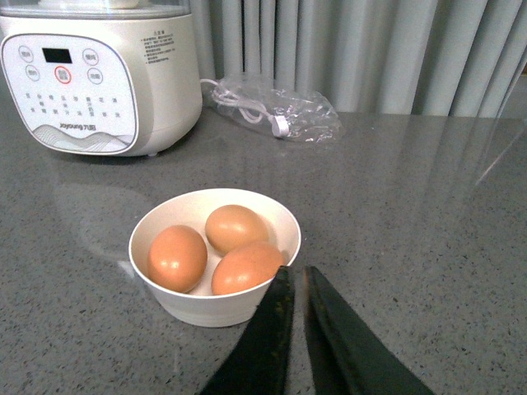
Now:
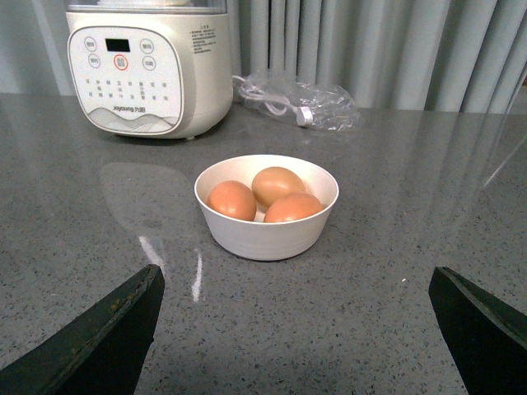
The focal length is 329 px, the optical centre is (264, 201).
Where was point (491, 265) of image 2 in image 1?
[477, 325]
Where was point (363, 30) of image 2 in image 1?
[345, 28]
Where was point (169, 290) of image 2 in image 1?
[93, 374]
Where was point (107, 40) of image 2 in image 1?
[44, 50]
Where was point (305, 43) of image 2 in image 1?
[282, 43]
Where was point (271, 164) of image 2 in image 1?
[228, 202]
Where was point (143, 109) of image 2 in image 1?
[93, 127]
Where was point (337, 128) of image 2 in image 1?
[315, 140]
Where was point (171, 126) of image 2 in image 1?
[126, 145]
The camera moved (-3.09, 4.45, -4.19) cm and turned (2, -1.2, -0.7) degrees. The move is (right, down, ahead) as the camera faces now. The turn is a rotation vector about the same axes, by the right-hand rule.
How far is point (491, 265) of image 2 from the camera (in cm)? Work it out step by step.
In image 1: (477, 325)
Lens distortion: small
Corrected for the turn = (477, 325) rotated by (-2, 1.2, 0.7) degrees = (488, 343)
Parallax in y = 343 - 265 = 78 px
Pixels from centre = 343 - 201 = 142 px
Depth = (focal length * move down - pixels from centre * move ahead) / parallax = (329 * 4.45 - 142 * (-4.19)) / 78 = (1464.05 - (-594.98)) / 78 = 2059.03 / 78 = 26.4 cm
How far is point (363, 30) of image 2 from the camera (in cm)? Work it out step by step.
In image 1: (345, 28)
Lens distortion: small
Corrected for the turn = (345, 28) rotated by (-2, 1.2, 0.7) degrees = (353, 43)
Parallax in y = 43 - 30 = 13 px
Pixels from centre = 43 - 201 = -158 px
Depth = (focal length * move down - pixels from centre * move ahead) / parallax = (329 * 4.45 - (-158) * (-4.19)) / 13 = (1464.05 - 662.02) / 13 = 802.03 / 13 = 61.7 cm
